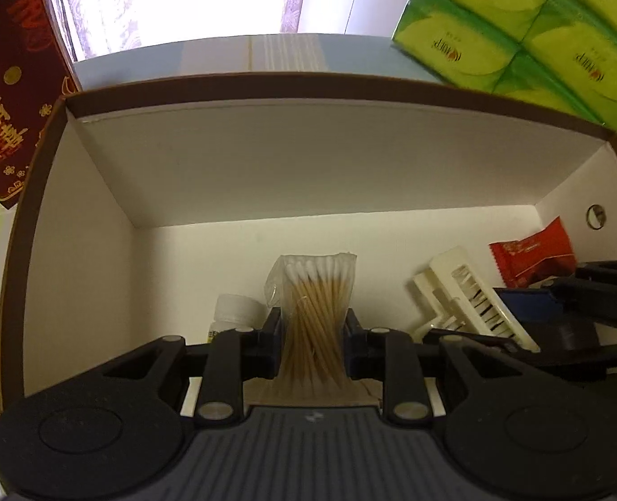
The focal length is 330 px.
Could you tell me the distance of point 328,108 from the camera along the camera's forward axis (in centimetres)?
13.1

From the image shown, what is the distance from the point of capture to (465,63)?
0.917 feet

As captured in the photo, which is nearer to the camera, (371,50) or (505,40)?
(505,40)

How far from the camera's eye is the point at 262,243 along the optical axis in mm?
211

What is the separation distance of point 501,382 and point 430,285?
0.126 metres

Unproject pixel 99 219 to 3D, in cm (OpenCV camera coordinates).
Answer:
(-10.3, -1.4, 14.1)

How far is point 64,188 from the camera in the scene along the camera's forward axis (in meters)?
0.106

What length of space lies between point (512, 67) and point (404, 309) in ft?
0.853

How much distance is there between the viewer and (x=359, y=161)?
0.561 ft

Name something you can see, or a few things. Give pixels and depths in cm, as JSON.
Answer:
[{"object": "small bottle", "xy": [234, 309], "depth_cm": 16.8}, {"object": "box", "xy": [70, 226], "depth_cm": 11.2}]

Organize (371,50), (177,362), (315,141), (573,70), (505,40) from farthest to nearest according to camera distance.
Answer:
(371,50) → (505,40) → (573,70) → (315,141) → (177,362)

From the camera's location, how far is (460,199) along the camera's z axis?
0.231 meters

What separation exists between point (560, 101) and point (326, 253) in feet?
0.895

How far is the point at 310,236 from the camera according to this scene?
217 mm

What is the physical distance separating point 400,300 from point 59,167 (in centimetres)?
20.2

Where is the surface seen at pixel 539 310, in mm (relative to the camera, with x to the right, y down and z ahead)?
(146, 40, 173)

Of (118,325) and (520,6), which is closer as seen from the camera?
(118,325)

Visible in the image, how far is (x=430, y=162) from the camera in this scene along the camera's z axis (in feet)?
0.585
